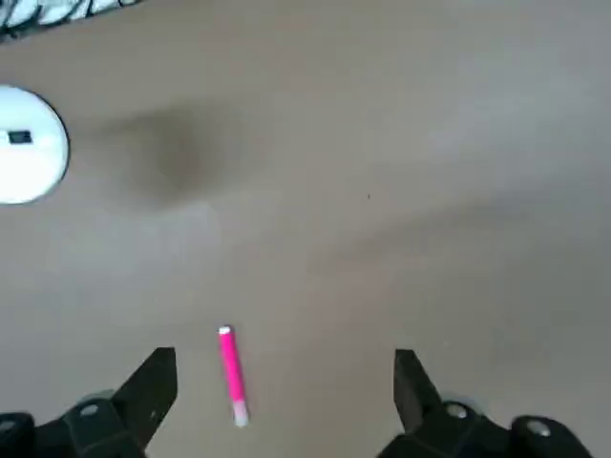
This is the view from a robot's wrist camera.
Is the pink marker seen at 230,374 located on the left relative to the gripper in this image? Yes
What's the distance to the pink marker seen at 230,374 from the camera position? Use millimetres. 476 mm
Operator here: in the gripper camera, should I jog up or down to aim at the pink marker seen at 230,374? Down
